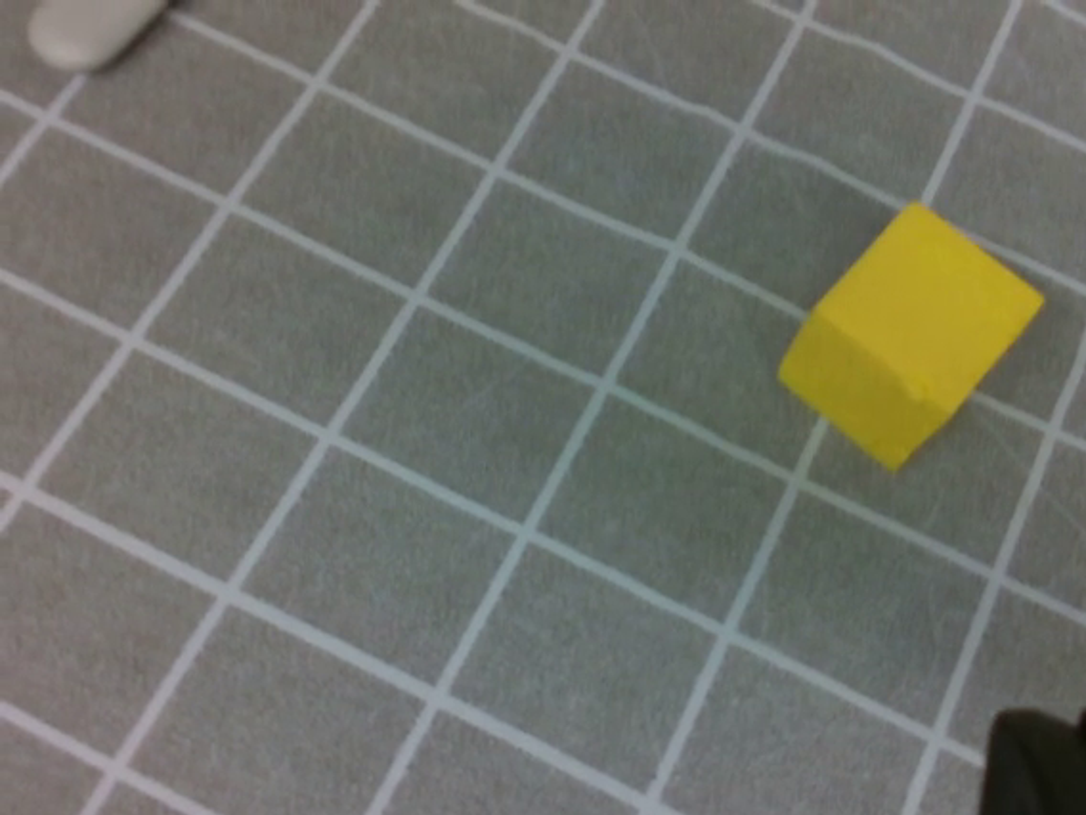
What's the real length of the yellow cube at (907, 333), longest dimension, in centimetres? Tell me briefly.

The estimated length of the yellow cube at (907, 333) is 4.9 centimetres.

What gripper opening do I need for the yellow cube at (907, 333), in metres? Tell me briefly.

The breadth of the yellow cube at (907, 333) is about 0.034 metres.

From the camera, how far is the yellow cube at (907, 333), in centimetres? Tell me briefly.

The yellow cube at (907, 333) has a depth from the camera of 23.3 centimetres.

